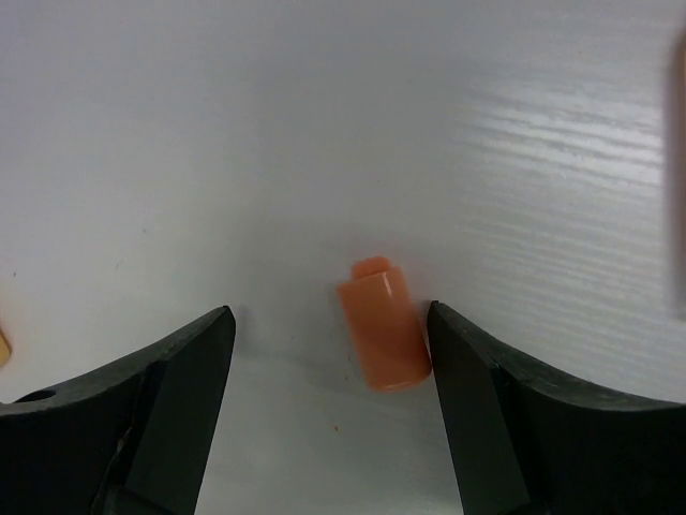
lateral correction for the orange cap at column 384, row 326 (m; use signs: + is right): +0.019
